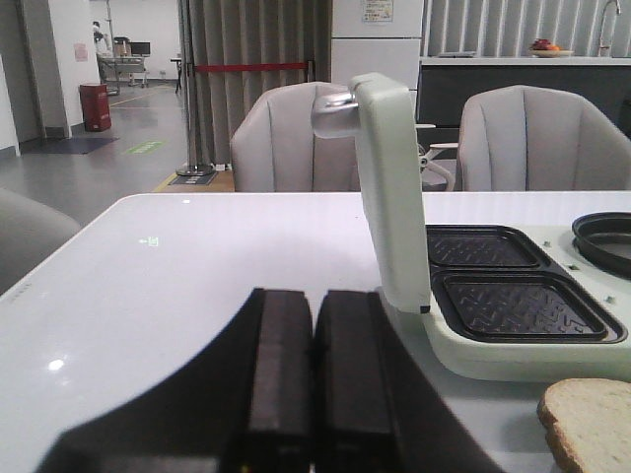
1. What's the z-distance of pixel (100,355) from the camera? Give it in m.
Approximately 0.447 metres.
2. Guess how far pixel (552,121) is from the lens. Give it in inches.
That's 54.4 inches.
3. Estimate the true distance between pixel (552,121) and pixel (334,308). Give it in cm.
Estimated: 147.0 centimetres.
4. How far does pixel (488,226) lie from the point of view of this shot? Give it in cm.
It's roughly 59.7 centimetres from the lens.
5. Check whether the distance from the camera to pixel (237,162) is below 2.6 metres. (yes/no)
yes
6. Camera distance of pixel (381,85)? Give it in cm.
That's 34.9 centimetres.
